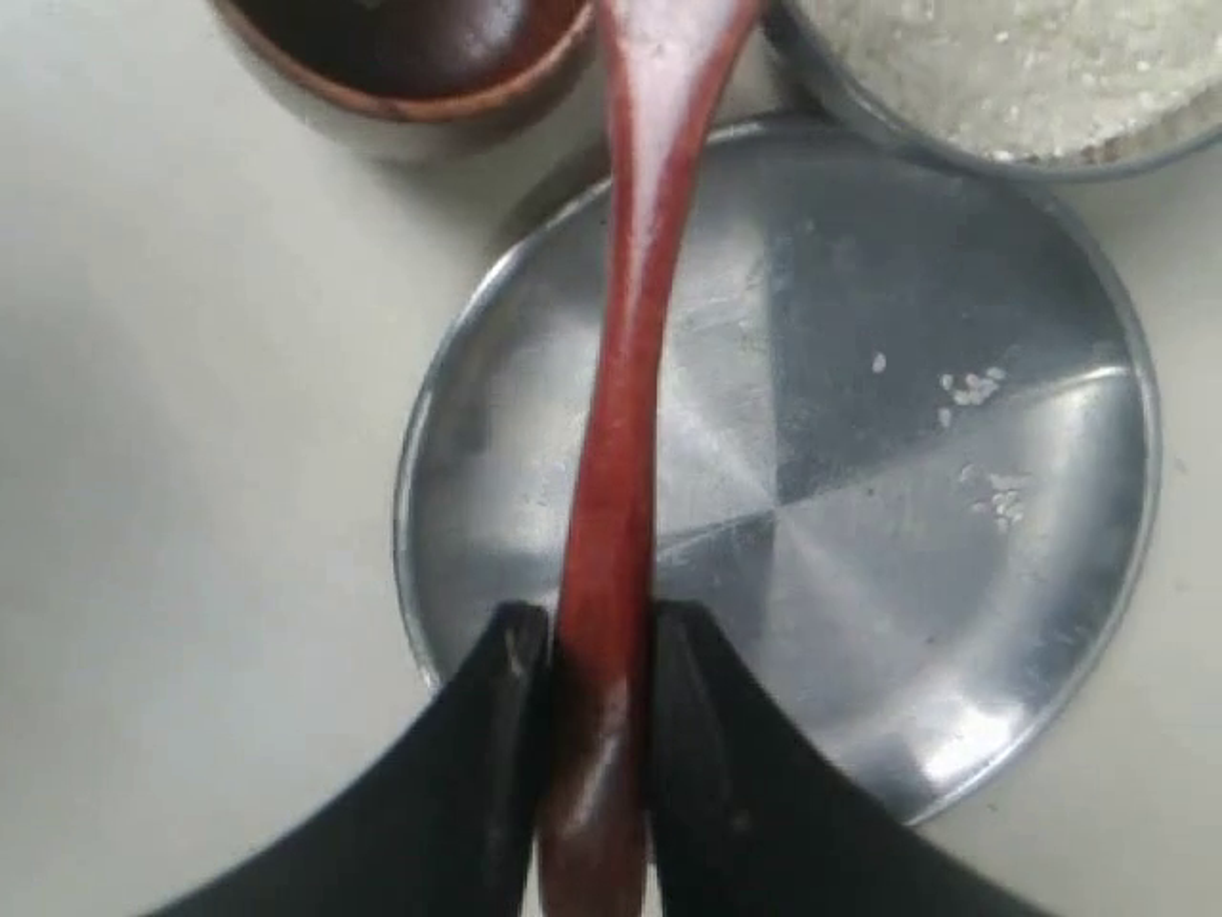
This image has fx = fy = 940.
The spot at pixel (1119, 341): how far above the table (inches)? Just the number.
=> 0.7
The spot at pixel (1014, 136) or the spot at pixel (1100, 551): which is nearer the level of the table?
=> spot at pixel (1100, 551)
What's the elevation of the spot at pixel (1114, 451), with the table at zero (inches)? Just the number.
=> 0.6
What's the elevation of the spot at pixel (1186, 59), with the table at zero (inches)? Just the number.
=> 2.3
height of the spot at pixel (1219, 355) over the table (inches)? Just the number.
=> 0.0
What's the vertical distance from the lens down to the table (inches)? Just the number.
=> 9.2
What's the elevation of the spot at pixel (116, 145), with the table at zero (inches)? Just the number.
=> 0.0
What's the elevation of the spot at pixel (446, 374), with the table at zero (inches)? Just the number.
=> 0.6
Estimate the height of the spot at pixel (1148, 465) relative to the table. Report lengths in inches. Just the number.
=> 0.8
